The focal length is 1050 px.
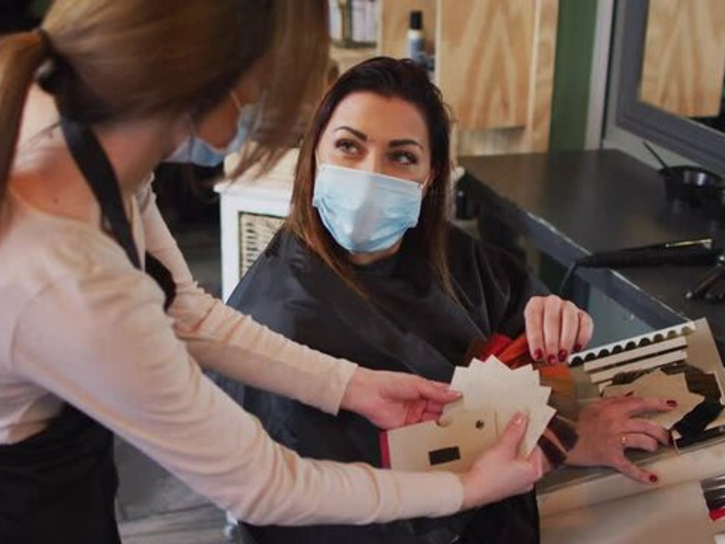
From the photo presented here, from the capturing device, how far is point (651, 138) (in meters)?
2.58

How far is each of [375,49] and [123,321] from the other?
253 cm

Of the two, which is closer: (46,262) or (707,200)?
(46,262)

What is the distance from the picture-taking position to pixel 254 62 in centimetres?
92

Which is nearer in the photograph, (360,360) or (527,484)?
(527,484)

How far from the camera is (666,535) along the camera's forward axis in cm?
129

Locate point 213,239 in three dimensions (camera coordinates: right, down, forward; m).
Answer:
(-0.63, -0.14, 4.52)

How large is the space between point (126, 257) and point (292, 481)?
271mm

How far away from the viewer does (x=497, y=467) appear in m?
1.15

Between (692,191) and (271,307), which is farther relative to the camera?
(692,191)

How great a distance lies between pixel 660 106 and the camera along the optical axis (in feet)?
8.48

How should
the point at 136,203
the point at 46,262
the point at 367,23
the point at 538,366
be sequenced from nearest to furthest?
1. the point at 46,262
2. the point at 136,203
3. the point at 538,366
4. the point at 367,23

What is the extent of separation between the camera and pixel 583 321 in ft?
5.19

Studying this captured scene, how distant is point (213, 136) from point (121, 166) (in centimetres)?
9

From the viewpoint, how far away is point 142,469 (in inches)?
114

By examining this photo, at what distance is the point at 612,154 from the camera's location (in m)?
2.73

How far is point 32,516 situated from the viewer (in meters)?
1.09

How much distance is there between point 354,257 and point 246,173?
0.69m

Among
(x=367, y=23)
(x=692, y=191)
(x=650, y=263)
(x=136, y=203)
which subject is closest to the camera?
(x=136, y=203)

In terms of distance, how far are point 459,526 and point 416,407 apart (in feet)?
0.56

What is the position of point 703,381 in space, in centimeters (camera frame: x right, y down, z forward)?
(44, 14, 135)

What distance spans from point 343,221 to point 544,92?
133cm

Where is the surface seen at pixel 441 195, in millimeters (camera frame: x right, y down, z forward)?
(133, -128, 1749)
